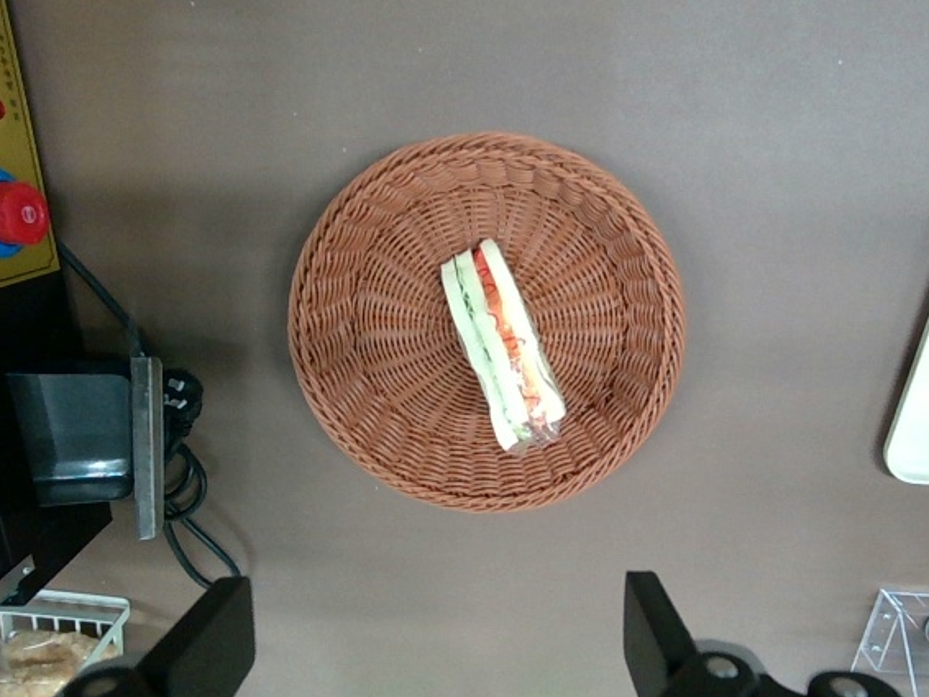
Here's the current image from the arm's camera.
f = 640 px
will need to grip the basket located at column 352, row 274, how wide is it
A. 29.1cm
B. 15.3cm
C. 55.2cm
A.
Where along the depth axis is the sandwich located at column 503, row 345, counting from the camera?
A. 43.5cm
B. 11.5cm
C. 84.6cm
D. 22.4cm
A.
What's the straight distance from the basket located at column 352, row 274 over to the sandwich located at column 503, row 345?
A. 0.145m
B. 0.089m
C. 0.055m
A.
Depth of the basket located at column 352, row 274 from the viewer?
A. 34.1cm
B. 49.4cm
B.
